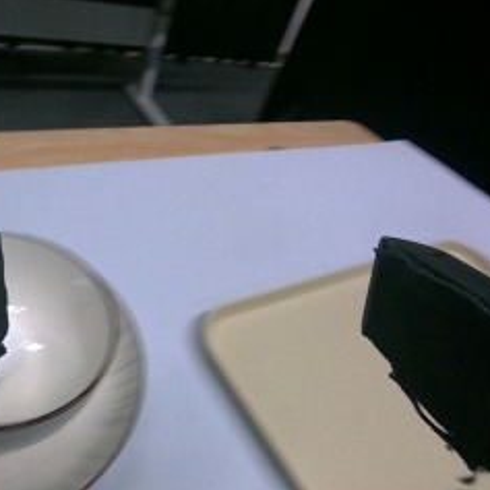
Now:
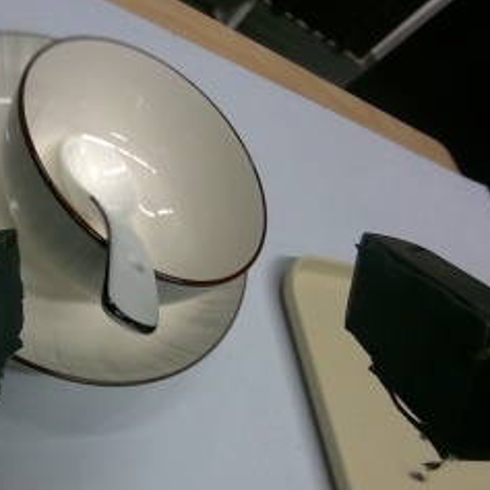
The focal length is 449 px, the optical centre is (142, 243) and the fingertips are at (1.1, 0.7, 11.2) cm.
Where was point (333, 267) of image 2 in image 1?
[250, 302]
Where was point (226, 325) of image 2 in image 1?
[128, 418]
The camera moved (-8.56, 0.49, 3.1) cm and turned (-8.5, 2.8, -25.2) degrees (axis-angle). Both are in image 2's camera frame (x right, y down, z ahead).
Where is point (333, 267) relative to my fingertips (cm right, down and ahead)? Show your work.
In image 1: (250, 302)
Lens distortion: small
With the camera's turn undone = (250, 302) rotated by (8.5, -2.8, 25.2) degrees = (206, 272)
Parallax in x = 206 - 333 = -127 px
Pixels from centre = 206 - 142 = 64 px
Depth = (focal length · move right - pixels from centre · move ahead) / parallax = (449 · (-8.56) - 64 · 3.1) / (-127) = (-3843.44 - 198.4) / (-127) = -4041.84 / (-127) = 31.8 cm
Right of the camera = (x - centre x) · depth / focal length = (333 - 142) · 31.8 / 449 = 13.5 cm
Down from the camera = (y - centre y) · depth / focal length = (267 - 243) · 31.8 / 449 = 1.7 cm
From the fingertips = (right, down, depth) - fingertips = (13.5, 1.7, 31.8) - (1.1, 0.7, 11.2) = (12.4, 1.0, 20.6) cm
Between the fingers? no
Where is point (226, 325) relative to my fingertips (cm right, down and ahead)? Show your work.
In image 1: (128, 418)
Lens distortion: small
With the camera's turn undone = (128, 418) rotated by (8.5, -2.8, 25.2) degrees = (51, 322)
Parallax in x = 51 - 226 = -175 px
Pixels from centre = 51 - 142 = -91 px
Depth = (focal length · move right - pixels from centre · move ahead) / parallax = (449 · (-8.56) - (-91) · 3.1) / (-175) = (-3843.44 - (-282.1)) / (-175) = -3561.34 / (-175) = 20.4 cm
Right of the camera = (x - centre x) · depth / focal length = (226 - 142) · 20.4 / 449 = 3.8 cm
Down from the camera = (y - centre y) · depth / focal length = (325 - 243) · 20.4 / 449 = 3.7 cm
From the fingertips = (right, down, depth) - fingertips = (3.8, 3.7, 20.4) - (1.1, 0.7, 11.2) = (2.7, 3.0, 9.2) cm
Between the fingers? no
